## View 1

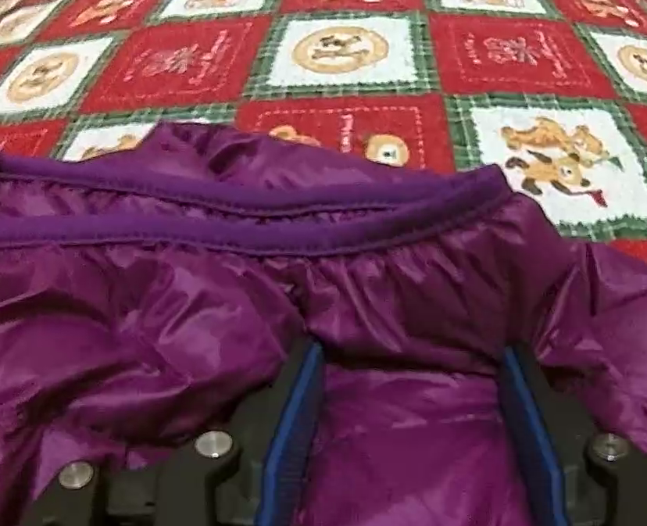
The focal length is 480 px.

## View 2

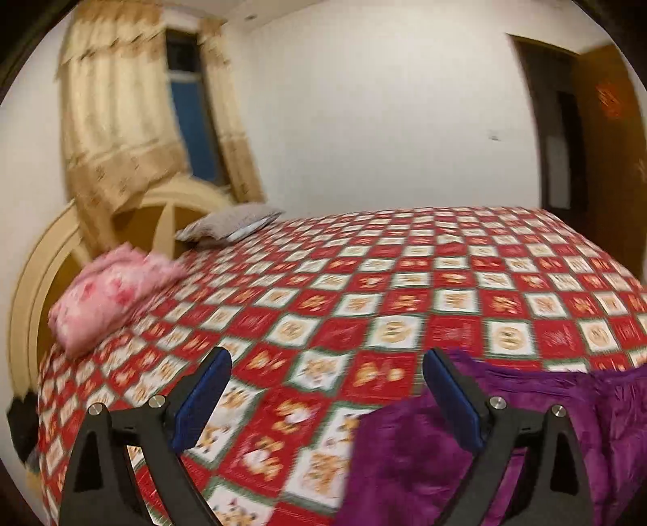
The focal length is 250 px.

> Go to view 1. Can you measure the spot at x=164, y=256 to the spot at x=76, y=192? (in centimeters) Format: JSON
{"estimate_cm": 5}
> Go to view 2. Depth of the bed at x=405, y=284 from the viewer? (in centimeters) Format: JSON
{"estimate_cm": 50}
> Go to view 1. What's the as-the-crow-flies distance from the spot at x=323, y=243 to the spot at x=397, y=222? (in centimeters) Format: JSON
{"estimate_cm": 2}
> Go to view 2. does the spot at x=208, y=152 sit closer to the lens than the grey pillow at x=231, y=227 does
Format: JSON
{"estimate": false}
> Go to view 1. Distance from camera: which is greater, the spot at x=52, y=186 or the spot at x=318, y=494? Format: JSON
{"estimate": "spot at x=52, y=186"}
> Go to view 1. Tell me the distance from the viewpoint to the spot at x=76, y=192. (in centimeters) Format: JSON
{"estimate_cm": 15}
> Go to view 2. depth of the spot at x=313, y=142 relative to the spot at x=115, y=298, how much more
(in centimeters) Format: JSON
{"estimate_cm": 123}
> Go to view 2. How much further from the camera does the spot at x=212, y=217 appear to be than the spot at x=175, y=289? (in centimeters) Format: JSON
{"estimate_cm": 47}
